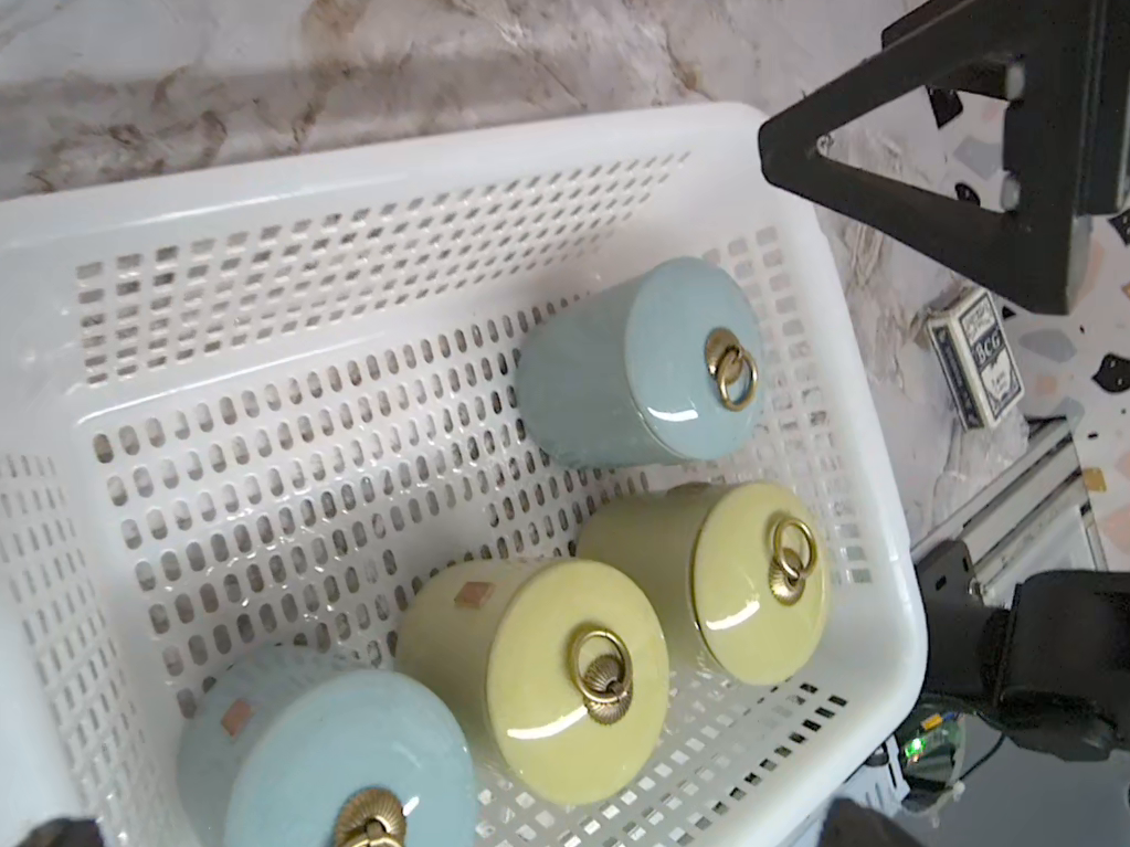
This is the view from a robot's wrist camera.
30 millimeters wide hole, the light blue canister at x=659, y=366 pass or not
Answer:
No
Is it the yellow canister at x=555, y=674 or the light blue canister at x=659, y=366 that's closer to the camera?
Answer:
The closer one is the yellow canister.
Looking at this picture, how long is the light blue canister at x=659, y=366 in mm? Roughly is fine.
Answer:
Estimated 108 millimeters.
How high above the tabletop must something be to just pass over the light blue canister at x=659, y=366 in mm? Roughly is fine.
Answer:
It reaches 103 millimeters.
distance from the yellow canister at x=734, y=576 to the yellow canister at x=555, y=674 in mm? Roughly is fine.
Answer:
Approximately 93 millimeters.
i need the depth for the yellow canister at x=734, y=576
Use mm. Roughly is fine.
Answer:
Looks like 300 millimeters.
